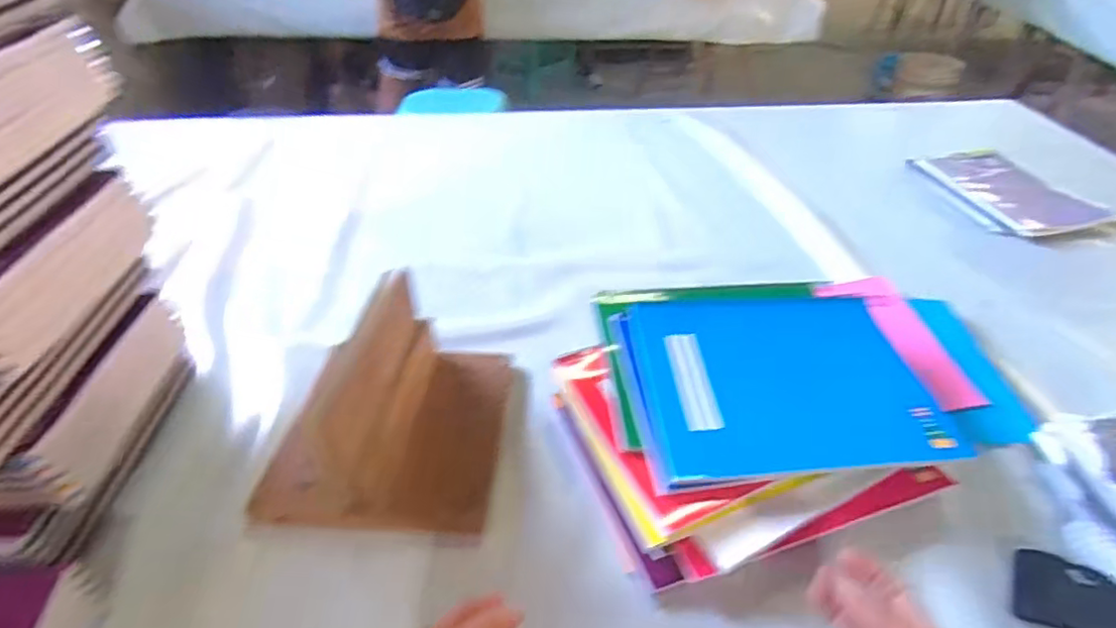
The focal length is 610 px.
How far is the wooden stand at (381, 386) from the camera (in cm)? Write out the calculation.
Opposite edges: (252, 492), (491, 492)
True size ≈ 21.5 cm
Size in the image = 491 - 252 = 239 px
Depth = focal length · true size / size in the image = 610 · 21.5 / 239 = 54.9 cm
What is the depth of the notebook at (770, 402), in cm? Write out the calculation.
Opposite edges: (643, 448), (956, 421)
True size ≈ 29.2 cm
Size in the image = √((956 - 643)² + (448 - 421)²) = 314 px
Depth = focal length · true size / size in the image = 610 · 29.2 / 314 = 56.7 cm
